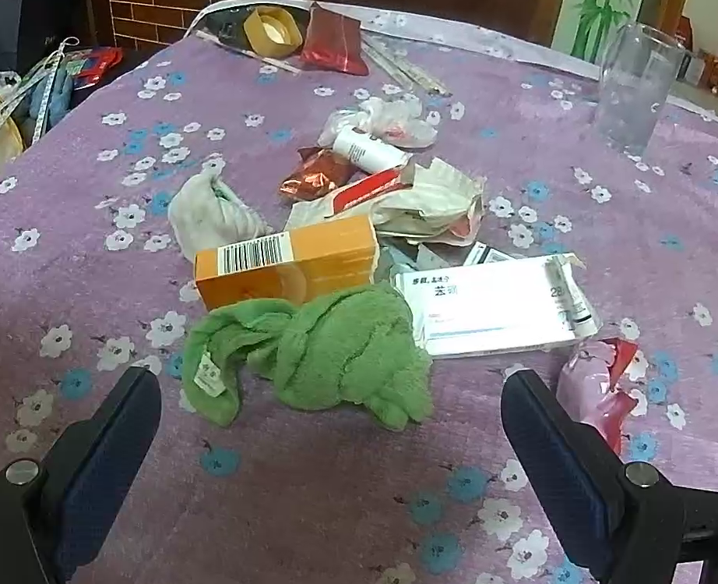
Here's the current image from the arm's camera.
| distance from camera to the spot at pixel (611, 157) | 486 millimeters. |
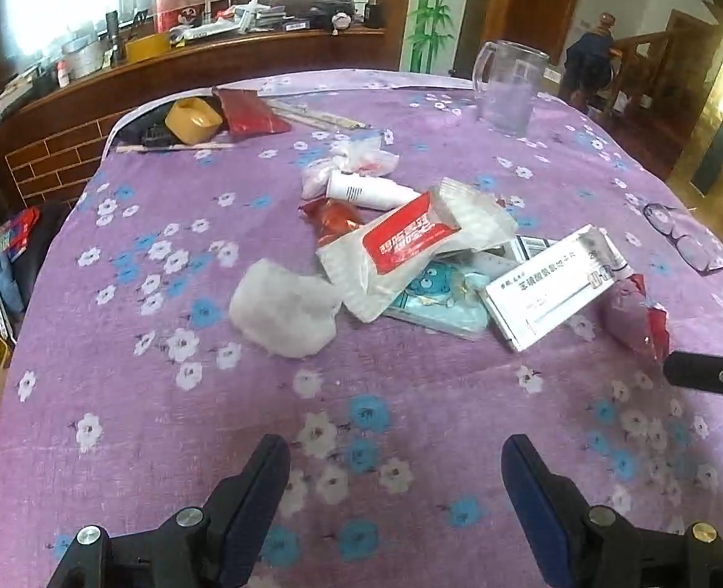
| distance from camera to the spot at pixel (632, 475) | 179 millimeters. |
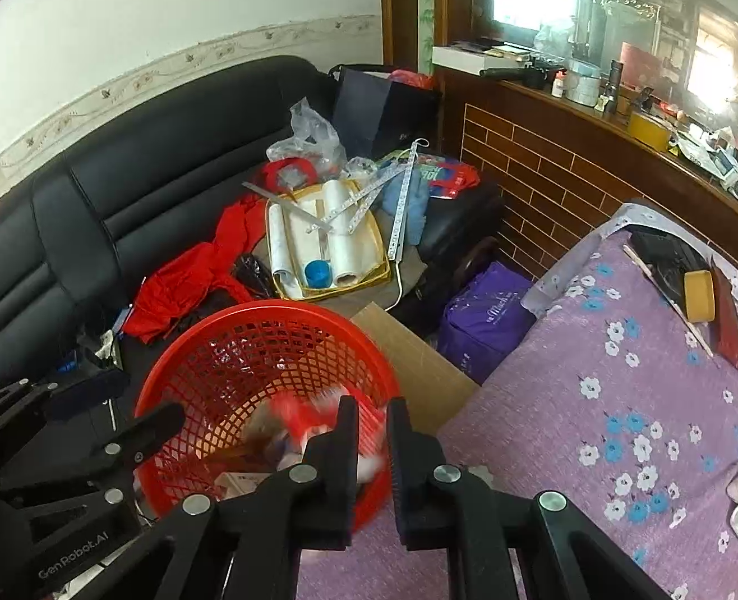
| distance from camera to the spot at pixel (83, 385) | 138 millimeters. |
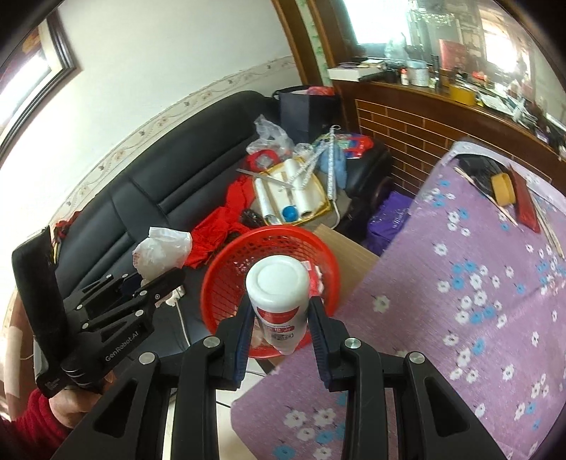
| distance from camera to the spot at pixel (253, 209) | 895 millimeters. |
